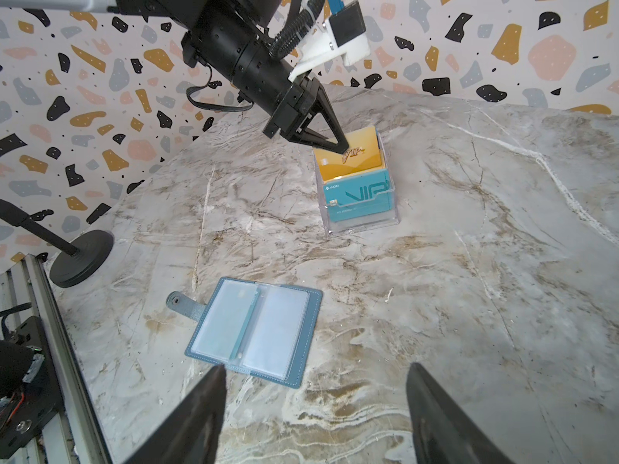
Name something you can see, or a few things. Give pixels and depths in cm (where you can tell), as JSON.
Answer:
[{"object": "yellow-tan card", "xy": [354, 162], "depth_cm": 36.4}, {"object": "card holder", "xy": [256, 333], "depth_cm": 30.9}, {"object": "teal VIP card", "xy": [361, 196], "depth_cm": 35.9}, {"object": "clear acrylic stand", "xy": [361, 222]}]

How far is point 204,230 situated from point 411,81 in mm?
504

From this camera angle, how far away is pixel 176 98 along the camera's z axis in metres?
0.681

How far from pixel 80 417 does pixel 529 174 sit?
0.639 m

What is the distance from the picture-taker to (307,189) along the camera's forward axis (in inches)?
17.60

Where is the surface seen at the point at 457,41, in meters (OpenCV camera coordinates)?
(0.259, -0.312, 0.443)

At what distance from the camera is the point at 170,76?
25.76 inches

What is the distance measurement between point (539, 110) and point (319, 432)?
0.530 m

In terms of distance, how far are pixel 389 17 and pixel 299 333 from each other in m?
0.552

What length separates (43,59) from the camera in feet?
1.654

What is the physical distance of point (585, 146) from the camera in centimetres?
34.2

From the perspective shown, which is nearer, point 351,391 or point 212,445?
point 212,445

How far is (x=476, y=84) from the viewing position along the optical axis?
0.468 metres

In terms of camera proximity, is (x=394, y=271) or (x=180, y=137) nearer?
(x=394, y=271)

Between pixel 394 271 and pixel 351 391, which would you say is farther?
pixel 394 271

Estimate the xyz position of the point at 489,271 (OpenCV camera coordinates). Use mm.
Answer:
(201, 41, 285)

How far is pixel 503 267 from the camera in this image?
0.283m

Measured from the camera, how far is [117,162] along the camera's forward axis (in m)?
0.639
